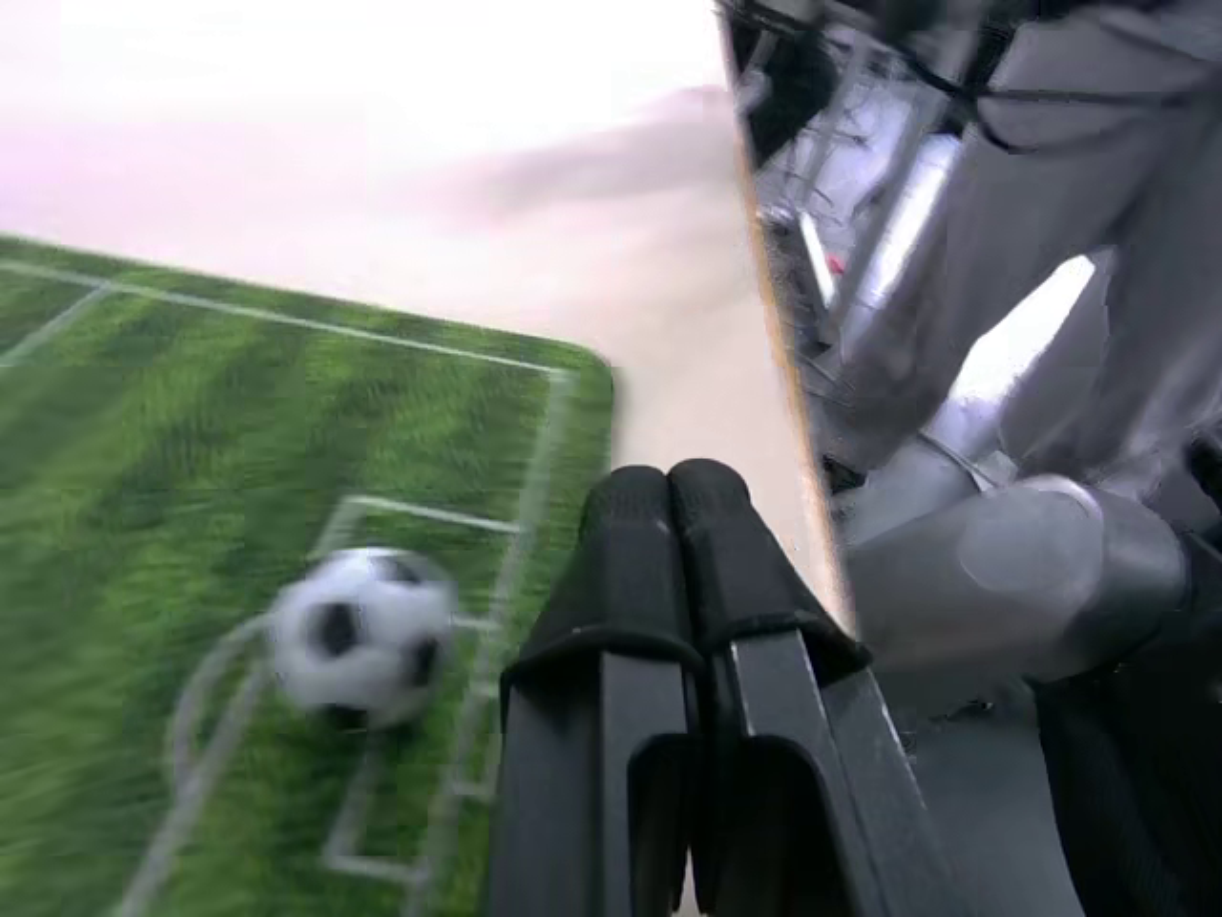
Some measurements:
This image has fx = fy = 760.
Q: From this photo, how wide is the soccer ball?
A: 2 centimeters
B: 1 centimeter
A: A: 2 centimeters
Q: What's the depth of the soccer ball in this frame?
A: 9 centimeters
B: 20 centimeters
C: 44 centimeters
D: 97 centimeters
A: A: 9 centimeters
